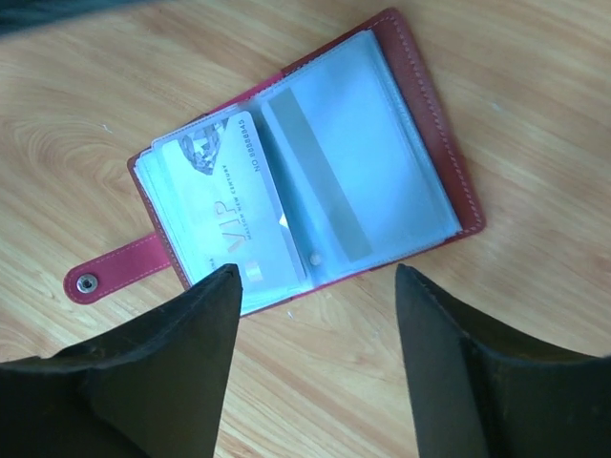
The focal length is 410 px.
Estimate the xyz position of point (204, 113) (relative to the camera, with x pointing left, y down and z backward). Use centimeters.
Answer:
(5.1, -5.9, -21.0)

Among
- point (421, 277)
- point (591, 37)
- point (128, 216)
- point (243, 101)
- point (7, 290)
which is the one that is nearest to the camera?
point (421, 277)

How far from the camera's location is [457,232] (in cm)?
17.7

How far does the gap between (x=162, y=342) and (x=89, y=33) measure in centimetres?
20.9

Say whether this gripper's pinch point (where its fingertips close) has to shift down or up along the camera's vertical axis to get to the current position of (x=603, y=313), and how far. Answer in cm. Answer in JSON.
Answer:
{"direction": "down", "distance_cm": 2.0}

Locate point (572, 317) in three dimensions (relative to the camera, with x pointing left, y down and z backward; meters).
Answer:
(-0.119, 0.039, -0.177)

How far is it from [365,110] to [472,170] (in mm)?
54

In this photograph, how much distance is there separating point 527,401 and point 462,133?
0.145m

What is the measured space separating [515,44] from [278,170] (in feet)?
0.374

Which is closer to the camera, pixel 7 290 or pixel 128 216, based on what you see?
pixel 128 216

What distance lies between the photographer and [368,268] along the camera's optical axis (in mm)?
192

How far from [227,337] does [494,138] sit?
0.135 meters

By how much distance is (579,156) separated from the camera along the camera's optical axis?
16.4 cm

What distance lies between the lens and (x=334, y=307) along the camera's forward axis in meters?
0.210

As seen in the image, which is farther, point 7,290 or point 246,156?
point 7,290

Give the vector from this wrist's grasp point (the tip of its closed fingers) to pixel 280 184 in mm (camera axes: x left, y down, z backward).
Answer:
(10, -38, -47)

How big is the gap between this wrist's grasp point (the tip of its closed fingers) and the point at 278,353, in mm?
92

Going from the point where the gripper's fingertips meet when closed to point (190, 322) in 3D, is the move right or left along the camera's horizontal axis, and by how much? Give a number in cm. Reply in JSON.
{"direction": "left", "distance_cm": 2.4}

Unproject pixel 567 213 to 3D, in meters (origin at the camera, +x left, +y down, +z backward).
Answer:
(-0.111, -0.007, -0.170)

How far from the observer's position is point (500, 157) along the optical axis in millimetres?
173

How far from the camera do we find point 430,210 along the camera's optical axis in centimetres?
17.7

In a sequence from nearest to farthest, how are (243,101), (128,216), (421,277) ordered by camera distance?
(421,277) < (243,101) < (128,216)

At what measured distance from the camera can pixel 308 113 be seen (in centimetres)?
18.5

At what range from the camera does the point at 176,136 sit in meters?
0.205

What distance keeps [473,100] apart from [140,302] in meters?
0.210

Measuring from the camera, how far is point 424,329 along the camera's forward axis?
0.104m

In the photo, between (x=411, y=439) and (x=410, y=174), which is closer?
(x=410, y=174)
